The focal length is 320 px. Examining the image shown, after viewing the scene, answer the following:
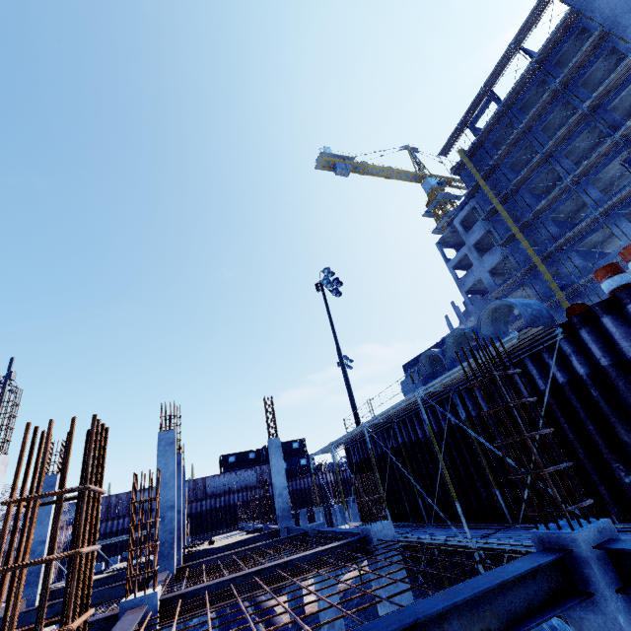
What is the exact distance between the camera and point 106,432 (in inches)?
117

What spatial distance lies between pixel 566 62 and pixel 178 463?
153ft

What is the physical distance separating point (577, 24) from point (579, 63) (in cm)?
426

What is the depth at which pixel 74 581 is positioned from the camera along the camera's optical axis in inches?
83.4

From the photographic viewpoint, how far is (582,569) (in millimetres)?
3258

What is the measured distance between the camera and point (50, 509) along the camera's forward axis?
13.2 meters

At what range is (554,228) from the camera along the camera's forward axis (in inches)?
1175

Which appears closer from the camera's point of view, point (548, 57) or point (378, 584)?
point (378, 584)

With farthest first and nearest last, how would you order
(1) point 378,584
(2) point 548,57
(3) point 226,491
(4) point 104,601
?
(3) point 226,491, (2) point 548,57, (4) point 104,601, (1) point 378,584

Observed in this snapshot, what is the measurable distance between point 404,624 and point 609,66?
1686 inches

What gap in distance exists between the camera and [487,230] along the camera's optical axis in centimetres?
3666

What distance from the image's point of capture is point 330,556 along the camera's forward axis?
22.5 feet

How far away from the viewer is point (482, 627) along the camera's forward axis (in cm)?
285

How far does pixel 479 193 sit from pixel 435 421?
115ft

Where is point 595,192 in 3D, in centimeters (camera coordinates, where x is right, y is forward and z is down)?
(2374, 2680, -1043)

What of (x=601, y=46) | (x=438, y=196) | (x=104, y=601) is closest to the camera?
(x=104, y=601)

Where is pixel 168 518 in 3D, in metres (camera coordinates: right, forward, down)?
(-4.79, 10.24, 6.58)

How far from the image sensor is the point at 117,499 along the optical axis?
35.1 meters

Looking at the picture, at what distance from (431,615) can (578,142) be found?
3950 centimetres

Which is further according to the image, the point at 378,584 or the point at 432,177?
the point at 432,177

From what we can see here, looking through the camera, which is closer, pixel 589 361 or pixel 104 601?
pixel 589 361

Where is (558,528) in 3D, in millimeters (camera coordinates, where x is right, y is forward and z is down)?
(2717, 3527, 2386)

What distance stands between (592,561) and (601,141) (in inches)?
1578
